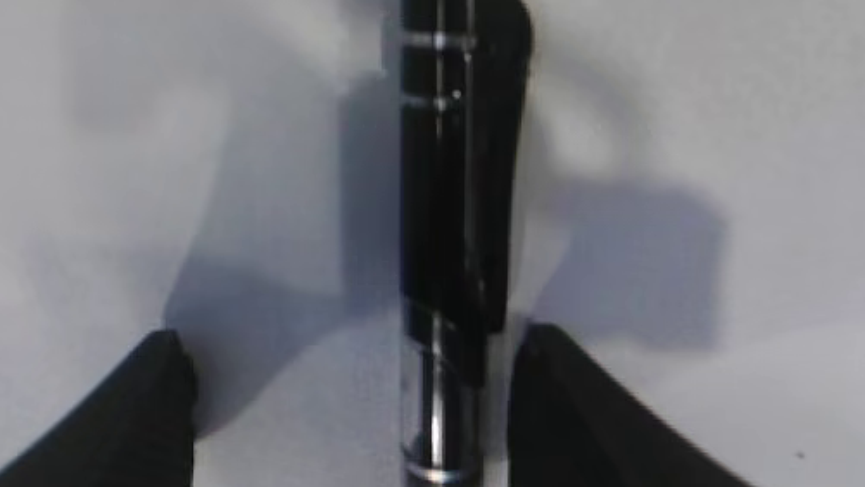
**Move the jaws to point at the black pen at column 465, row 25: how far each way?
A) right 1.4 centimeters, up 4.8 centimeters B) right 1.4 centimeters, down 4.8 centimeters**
A

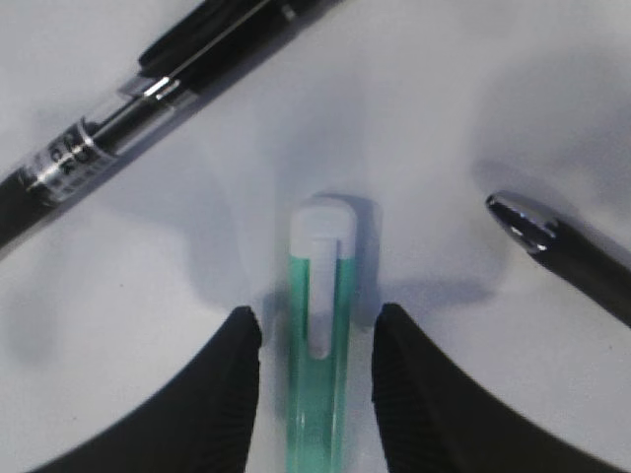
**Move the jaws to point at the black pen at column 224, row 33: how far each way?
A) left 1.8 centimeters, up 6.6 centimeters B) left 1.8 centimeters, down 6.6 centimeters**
A

